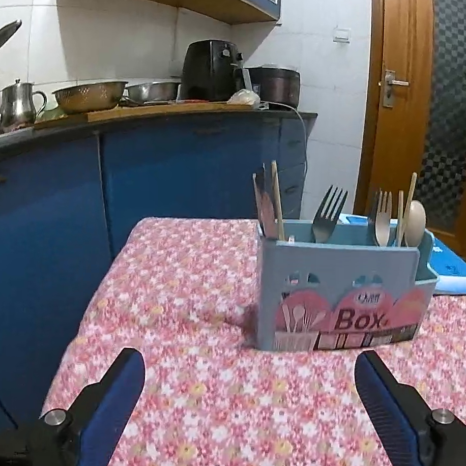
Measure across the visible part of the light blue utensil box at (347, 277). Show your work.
Physical size ≈ 12.8 cm
Edges: (346, 348), (348, 224)
Size in pixels = √((348 - 346)² + (348 - 224)²) = 124 px
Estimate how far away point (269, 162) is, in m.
1.20
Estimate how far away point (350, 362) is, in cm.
28.2
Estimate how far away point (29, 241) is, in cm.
44.4
